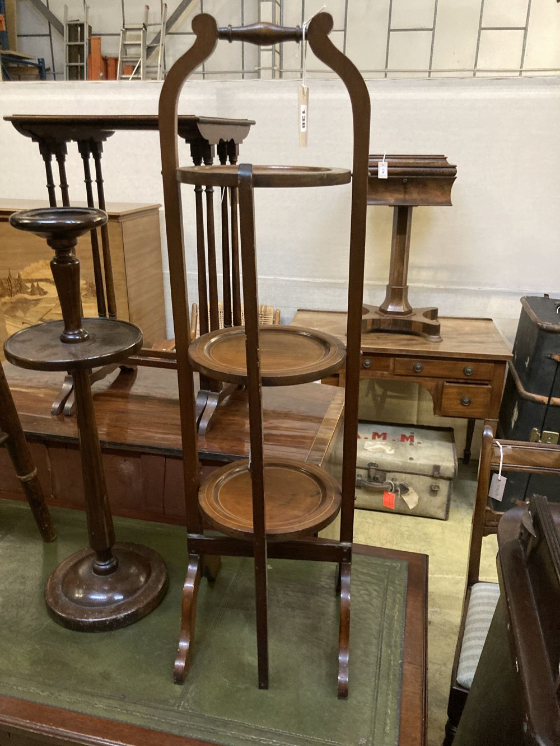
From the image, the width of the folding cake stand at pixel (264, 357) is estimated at 9.4 inches.
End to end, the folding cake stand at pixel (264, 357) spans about 35.0 inches.
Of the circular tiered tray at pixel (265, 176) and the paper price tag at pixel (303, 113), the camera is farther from the paper price tag.
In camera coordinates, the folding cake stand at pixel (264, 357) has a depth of 40.5 inches.
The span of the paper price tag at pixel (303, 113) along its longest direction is 3.3 inches.
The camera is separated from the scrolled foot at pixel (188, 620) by 42.7 inches.
